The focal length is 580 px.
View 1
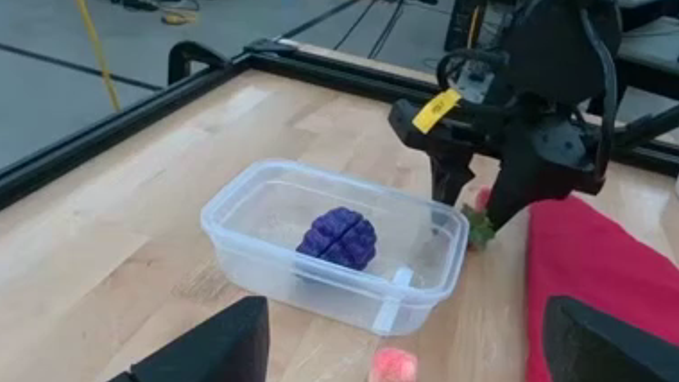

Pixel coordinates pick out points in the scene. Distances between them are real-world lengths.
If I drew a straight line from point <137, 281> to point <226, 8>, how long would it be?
Approximately 406.6 centimetres

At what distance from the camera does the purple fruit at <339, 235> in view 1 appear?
Approximately 39.9 centimetres

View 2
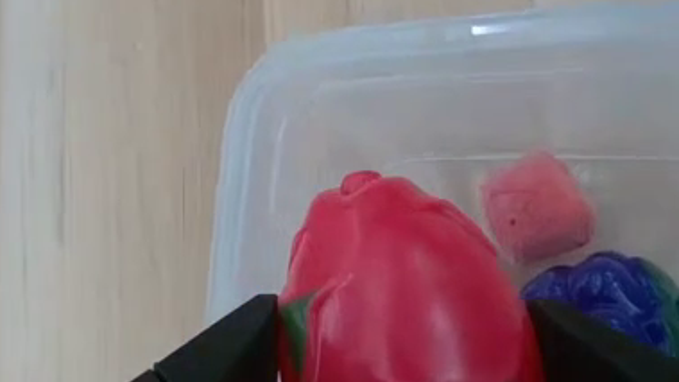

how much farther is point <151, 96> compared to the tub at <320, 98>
Approximately 4.4 centimetres

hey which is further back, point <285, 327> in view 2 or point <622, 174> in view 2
Point <622, 174> in view 2

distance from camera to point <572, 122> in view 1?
Approximately 41.6 centimetres

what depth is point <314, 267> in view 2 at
Approximately 9.6 centimetres

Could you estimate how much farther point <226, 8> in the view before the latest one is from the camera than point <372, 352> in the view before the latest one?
Approximately 381.3 centimetres

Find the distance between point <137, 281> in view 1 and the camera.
Approximately 39.0 centimetres

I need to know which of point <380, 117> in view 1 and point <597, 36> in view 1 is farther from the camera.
Point <380, 117> in view 1

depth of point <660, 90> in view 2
Approximately 16.0 centimetres

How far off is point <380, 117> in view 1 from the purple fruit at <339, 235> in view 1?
Approximately 35.6 centimetres

